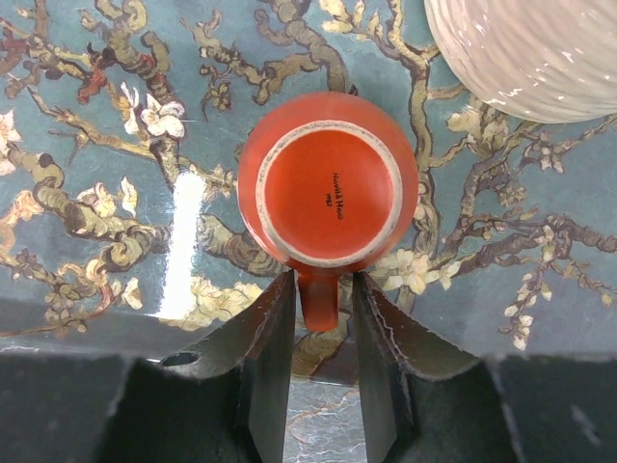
Distance, the point at (x=393, y=390) to the point at (x=254, y=293)? [cm] Round it. Answer in JSON. -> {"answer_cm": 11}
How far away does the point at (x=546, y=195) sit from the point where this was shot? [cm] Round it. Answer in JSON. -> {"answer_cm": 16}
How distant is the point at (x=98, y=243) from the point at (x=430, y=236)? [cm] Round it. Answer in JSON. -> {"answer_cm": 13}
Is it the point at (x=485, y=295) or the point at (x=393, y=390) that's closer to the camera? Answer in JSON. -> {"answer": "point at (x=393, y=390)"}
Is the point at (x=236, y=322) farther from the camera than the point at (x=98, y=243), or is it the other way around? Answer in JSON. -> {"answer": "point at (x=98, y=243)"}
Quick one: depth of the point at (x=430, y=236)? [cm] Round it. Answer in JSON. -> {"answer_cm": 16}
Give the depth of the point at (x=254, y=293) relative to the camera. [cm] Round it. Answer in JSON. -> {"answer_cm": 17}
For the log: distance between the point at (x=546, y=195) and the point at (x=236, y=322)? [cm] Round it. Answer in JSON. -> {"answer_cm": 13}
